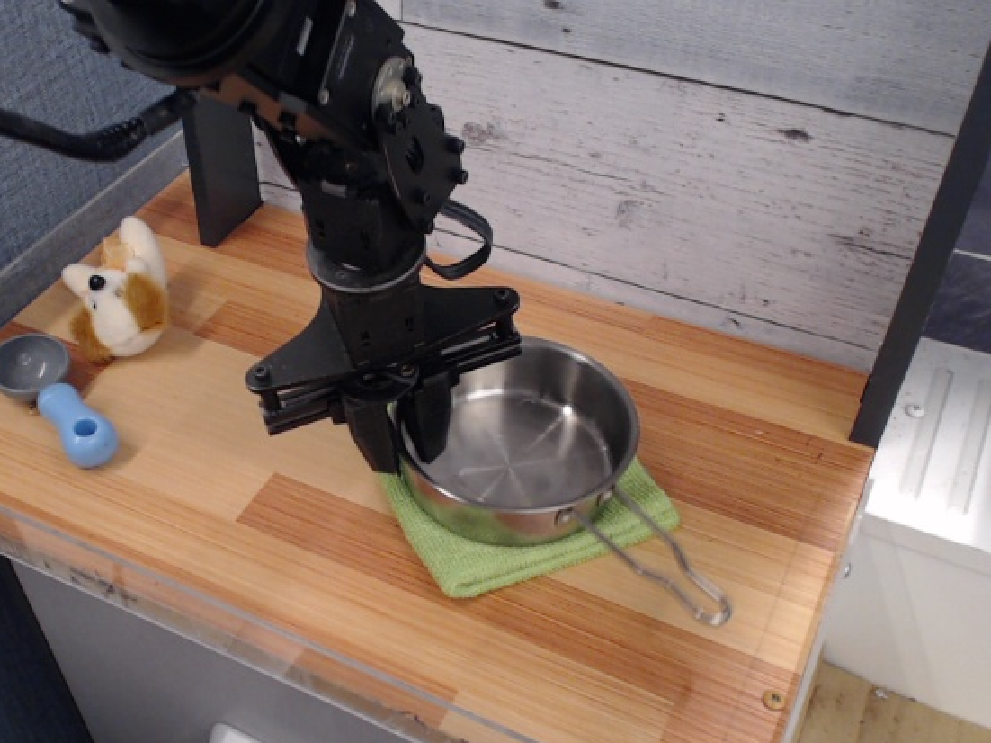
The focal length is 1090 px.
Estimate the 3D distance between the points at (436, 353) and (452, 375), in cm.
1.0
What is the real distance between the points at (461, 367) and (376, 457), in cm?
4.8
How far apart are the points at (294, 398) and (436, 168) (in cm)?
11.0
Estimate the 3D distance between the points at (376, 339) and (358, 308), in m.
0.018
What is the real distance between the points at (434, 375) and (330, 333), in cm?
4.1
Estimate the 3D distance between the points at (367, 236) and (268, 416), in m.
0.092
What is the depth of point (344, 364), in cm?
39.0
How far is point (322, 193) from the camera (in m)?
0.333
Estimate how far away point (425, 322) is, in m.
0.384
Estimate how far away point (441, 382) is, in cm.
40.4
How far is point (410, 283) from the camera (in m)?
0.365
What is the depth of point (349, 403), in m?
0.398
